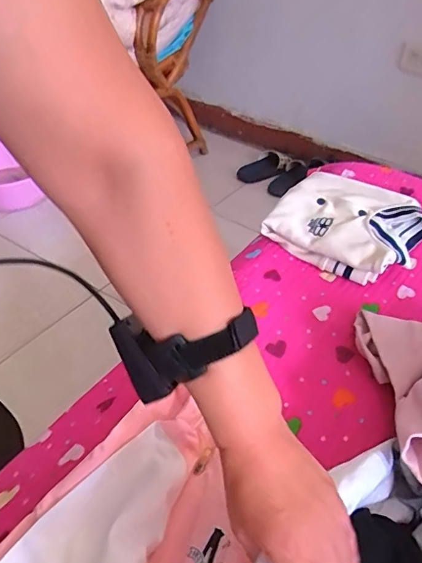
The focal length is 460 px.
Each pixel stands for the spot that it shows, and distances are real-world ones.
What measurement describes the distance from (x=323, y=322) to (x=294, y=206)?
25.8cm

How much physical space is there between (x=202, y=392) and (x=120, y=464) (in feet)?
0.789

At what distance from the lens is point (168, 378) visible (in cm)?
36.0

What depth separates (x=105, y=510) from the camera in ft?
1.602

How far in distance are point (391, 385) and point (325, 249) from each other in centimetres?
28.6

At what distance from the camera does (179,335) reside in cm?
31.7

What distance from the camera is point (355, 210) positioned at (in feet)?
2.807

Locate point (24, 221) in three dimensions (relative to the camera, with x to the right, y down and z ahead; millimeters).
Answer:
(-622, -200, 1657)

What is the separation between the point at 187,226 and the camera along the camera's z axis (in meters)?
0.293

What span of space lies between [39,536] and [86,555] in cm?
5.2

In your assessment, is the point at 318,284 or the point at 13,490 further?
the point at 318,284

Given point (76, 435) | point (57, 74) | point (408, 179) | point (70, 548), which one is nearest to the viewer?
point (57, 74)

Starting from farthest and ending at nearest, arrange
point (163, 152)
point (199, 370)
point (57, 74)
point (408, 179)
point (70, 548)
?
point (408, 179)
point (70, 548)
point (199, 370)
point (163, 152)
point (57, 74)

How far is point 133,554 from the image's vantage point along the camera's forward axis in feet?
1.436

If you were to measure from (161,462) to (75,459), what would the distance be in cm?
10.9

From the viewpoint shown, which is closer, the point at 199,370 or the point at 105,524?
the point at 199,370

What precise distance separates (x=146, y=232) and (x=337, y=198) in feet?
2.195

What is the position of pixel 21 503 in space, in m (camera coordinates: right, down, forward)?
(-0.214, 0.254, 0.542)

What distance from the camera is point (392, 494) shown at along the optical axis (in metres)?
0.507

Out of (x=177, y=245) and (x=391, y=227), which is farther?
(x=391, y=227)

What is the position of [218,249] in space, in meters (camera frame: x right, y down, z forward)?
(0.006, -0.021, 0.312)

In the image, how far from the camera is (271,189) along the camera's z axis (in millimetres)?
1930

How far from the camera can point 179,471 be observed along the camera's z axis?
526 millimetres
